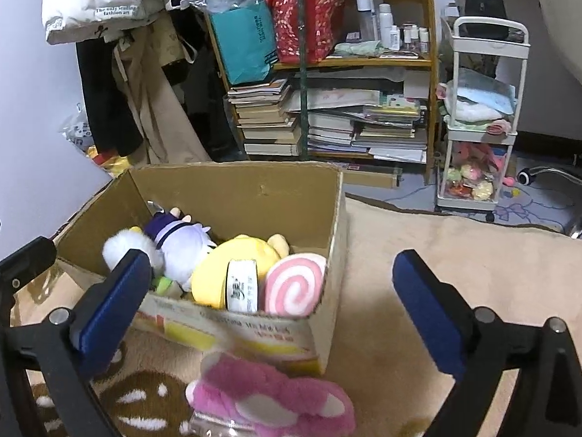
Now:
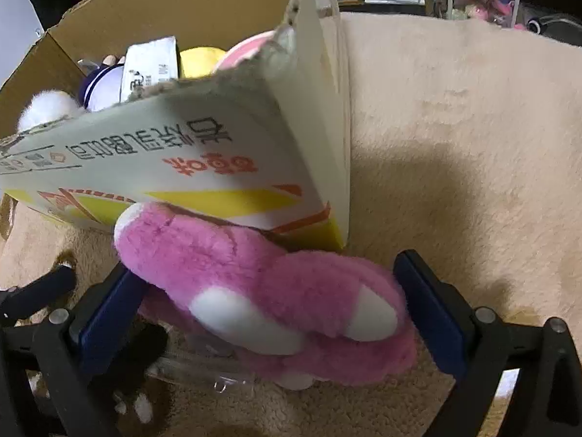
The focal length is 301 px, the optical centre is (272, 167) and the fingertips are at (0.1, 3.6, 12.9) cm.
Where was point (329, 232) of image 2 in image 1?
[316, 365]
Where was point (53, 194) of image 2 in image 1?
[147, 315]
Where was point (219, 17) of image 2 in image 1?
[267, 216]
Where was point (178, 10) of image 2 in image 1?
[239, 201]
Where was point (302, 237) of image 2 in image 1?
[298, 370]
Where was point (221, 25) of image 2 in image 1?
[267, 222]
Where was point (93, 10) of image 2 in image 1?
[171, 174]
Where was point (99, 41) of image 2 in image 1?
[169, 195]
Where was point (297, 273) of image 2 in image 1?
[298, 388]
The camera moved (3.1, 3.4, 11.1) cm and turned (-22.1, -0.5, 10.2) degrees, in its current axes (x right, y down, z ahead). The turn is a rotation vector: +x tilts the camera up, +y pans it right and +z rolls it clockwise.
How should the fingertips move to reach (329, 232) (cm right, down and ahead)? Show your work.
Match in image 1: (316, 365)
Lens distortion: too large to triangulate
Depth ≈ 11.2 cm
Right of the camera = (x − centre x) × depth ÷ focal length = (329 − 272) × 11.2 ÷ 301 = 2.1 cm
Down from the camera = (y − centre y) × depth ÷ focal length = (232 − 167) × 11.2 ÷ 301 = 2.4 cm
From the fingertips = (right, down, depth) − fingertips = (2.1, 2.4, 11.2) − (0.1, 3.6, 12.9) = (2.0, -1.2, -1.7) cm
Between the fingers? maybe
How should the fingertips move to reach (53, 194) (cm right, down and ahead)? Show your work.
Match in image 1: (147, 315)
Lens distortion: too large to triangulate
Depth ≈ 13.0 cm
Right of the camera ≈ -11.8 cm
Down from the camera ≈ 1.5 cm
From the fingertips = (right, down, depth) − fingertips = (-11.8, 1.5, 13.0) − (0.1, 3.6, 12.9) = (-11.9, -2.1, 0.1) cm
Between the fingers? no
